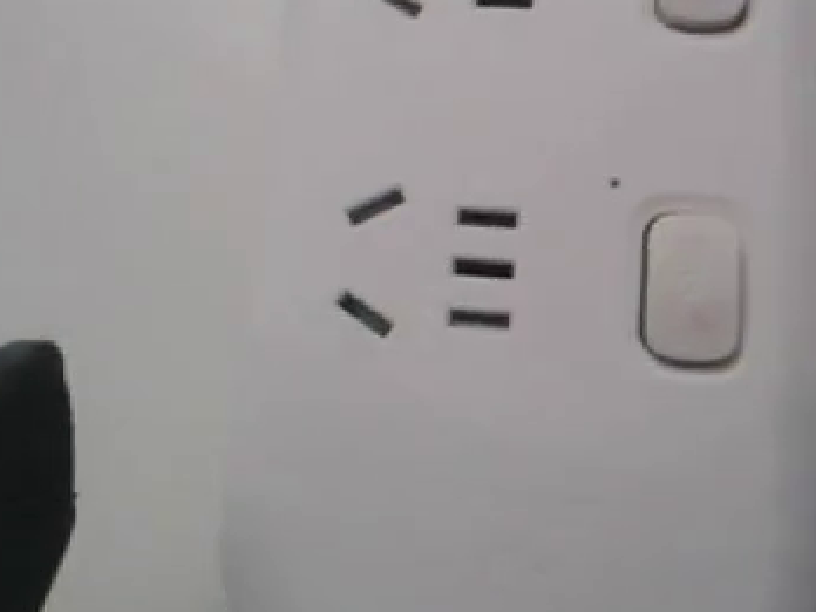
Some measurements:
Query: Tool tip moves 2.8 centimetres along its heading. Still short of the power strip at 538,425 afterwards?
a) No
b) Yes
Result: a
